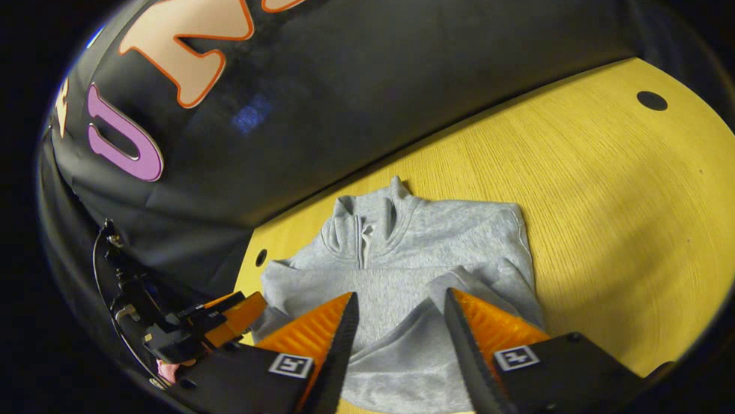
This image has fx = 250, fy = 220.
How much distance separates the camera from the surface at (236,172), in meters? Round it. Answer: 0.47 meters
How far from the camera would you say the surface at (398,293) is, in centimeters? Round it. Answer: 24 centimeters
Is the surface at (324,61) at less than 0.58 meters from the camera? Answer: yep
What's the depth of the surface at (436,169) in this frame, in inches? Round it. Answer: 13 inches
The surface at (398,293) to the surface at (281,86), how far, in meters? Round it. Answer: 0.38 meters
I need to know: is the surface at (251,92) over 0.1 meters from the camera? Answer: yep
